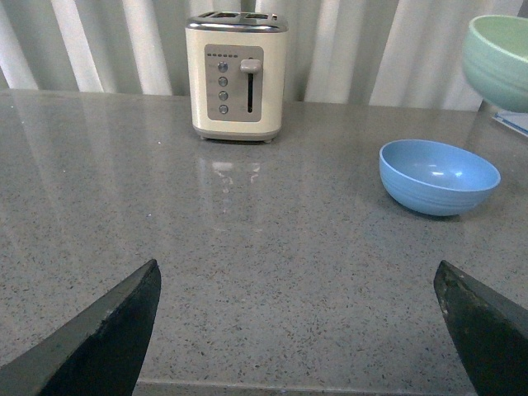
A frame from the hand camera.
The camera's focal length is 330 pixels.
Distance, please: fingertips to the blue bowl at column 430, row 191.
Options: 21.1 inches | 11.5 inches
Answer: 11.5 inches
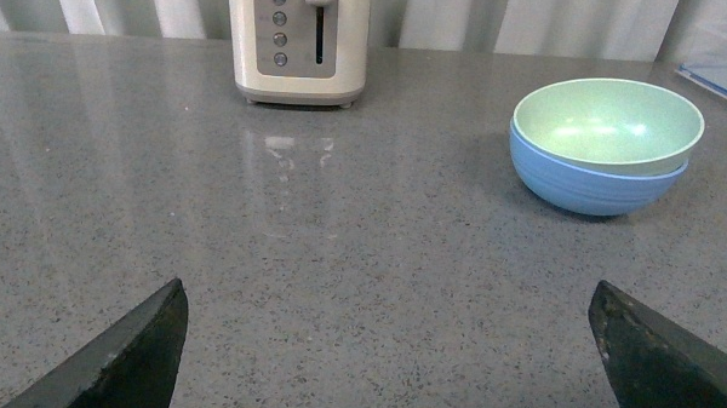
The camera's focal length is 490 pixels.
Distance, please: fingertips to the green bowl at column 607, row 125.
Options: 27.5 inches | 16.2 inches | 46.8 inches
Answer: 16.2 inches
